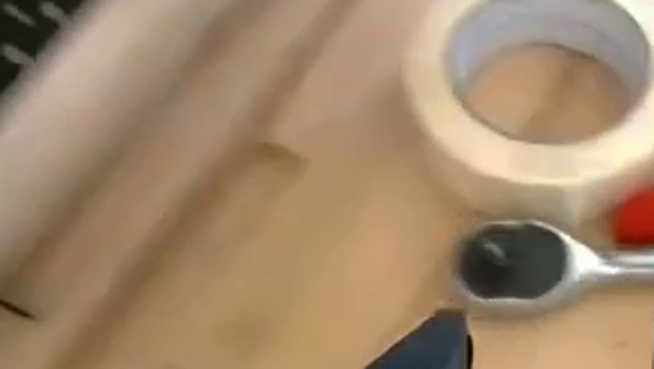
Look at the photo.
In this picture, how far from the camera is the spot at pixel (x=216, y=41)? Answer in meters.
The camera is 0.370 m from the spot at pixel (x=216, y=41).
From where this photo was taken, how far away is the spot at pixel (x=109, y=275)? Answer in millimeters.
Looks like 318 mm.
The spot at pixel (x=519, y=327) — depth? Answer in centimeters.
The spot at pixel (x=519, y=327) sits about 26.8 cm away.
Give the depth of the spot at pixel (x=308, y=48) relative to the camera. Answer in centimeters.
35.7 cm from the camera.
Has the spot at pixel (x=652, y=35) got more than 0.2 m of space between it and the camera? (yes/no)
Yes
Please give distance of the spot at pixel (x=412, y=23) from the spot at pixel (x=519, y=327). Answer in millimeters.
I'd say 158 mm.
